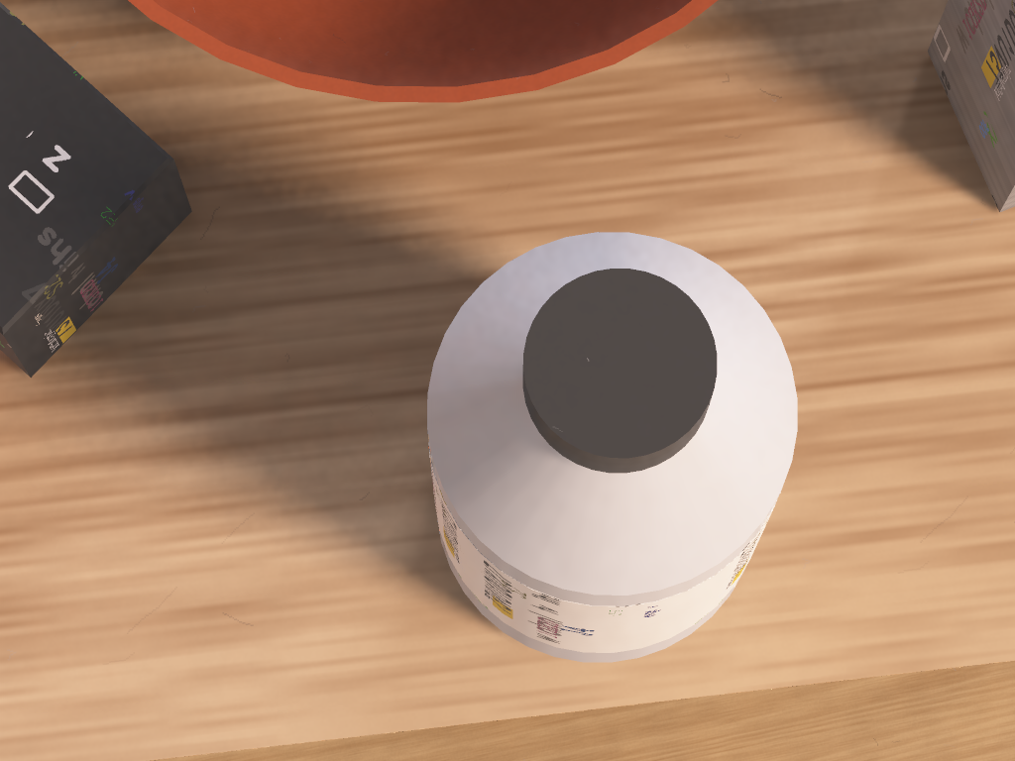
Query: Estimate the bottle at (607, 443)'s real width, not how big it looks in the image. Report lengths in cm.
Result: 6.0
